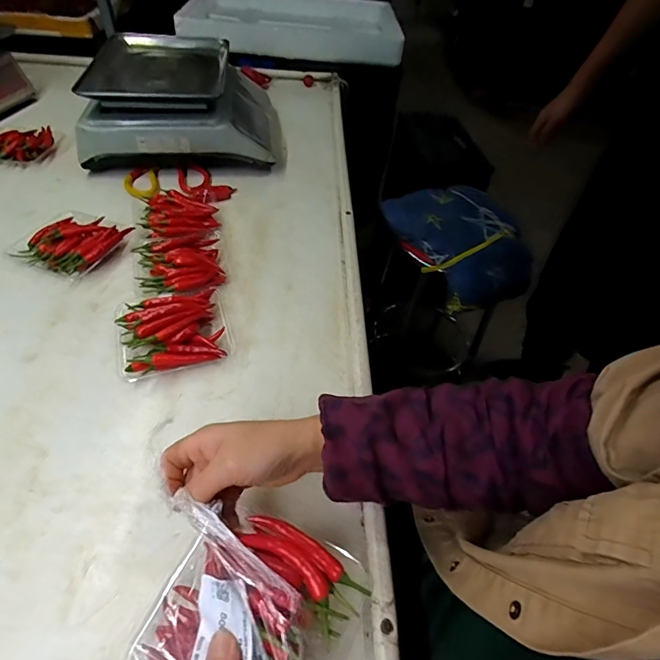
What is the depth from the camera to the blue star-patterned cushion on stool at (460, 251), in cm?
106.0
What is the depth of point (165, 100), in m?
0.779
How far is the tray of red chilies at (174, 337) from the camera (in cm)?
50.8
